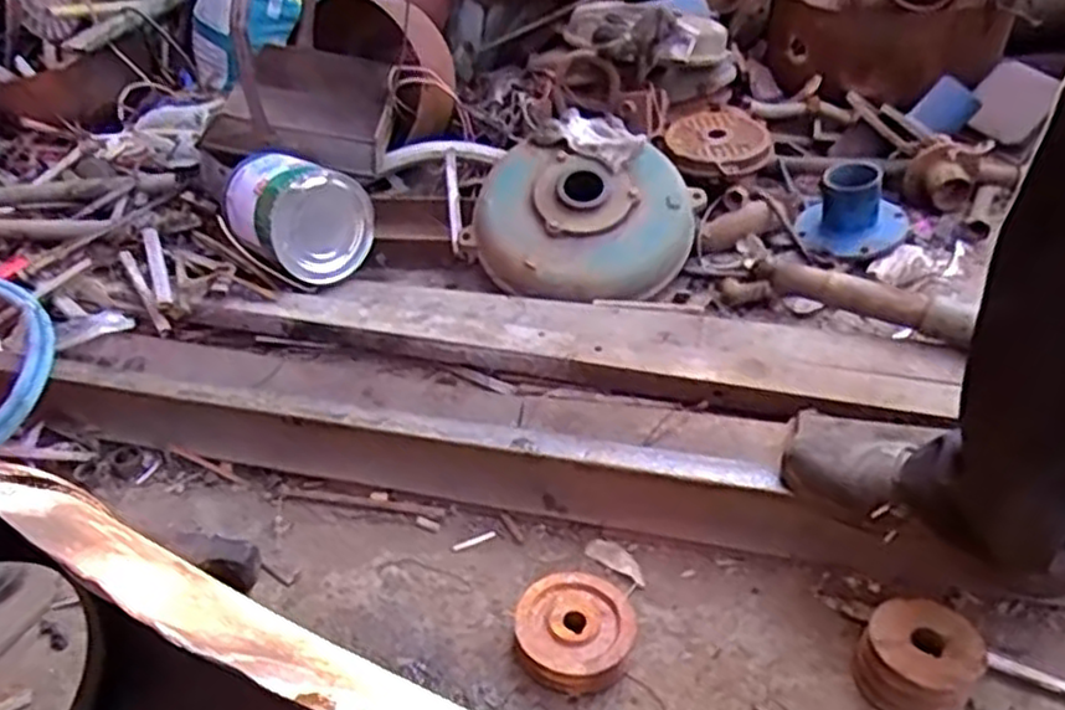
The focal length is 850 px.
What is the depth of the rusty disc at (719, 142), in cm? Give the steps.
Edge pixels: (667, 151), (771, 136)
Physical span ≈ 17.5 cm
Apparent span = √((771 − 667)² + (151 − 136)²) = 105 px
Depth = focal length × physical span ÷ apparent span = 850 × 17.5 ÷ 105 = 141.7 cm
